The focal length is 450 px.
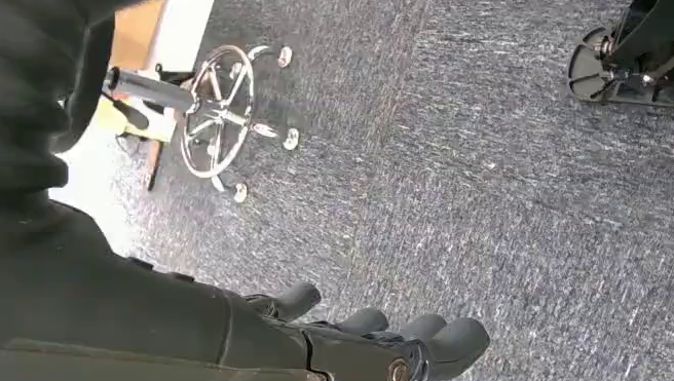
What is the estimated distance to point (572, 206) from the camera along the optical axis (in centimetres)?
55.4

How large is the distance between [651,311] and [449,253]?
27.3cm

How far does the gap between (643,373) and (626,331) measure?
0.047 metres

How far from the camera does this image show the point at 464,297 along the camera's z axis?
63.9cm

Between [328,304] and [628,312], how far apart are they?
1.649 ft

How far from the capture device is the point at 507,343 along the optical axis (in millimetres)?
584

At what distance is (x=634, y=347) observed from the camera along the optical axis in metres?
0.480

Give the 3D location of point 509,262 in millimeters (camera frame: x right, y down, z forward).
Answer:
(240, 100, 602)

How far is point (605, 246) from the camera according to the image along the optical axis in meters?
0.519

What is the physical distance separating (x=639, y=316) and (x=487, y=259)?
0.656ft

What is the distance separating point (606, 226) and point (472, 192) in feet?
0.632

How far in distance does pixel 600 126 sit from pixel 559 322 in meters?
0.257

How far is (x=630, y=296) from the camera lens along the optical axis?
492mm

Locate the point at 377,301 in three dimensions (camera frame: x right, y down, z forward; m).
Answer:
(0.070, 0.190, 0.753)

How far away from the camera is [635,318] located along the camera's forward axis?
19.04 inches

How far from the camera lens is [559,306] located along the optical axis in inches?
21.48

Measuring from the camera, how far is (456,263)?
0.659 meters

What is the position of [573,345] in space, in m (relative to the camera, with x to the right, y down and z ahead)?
(0.294, 0.193, 0.525)
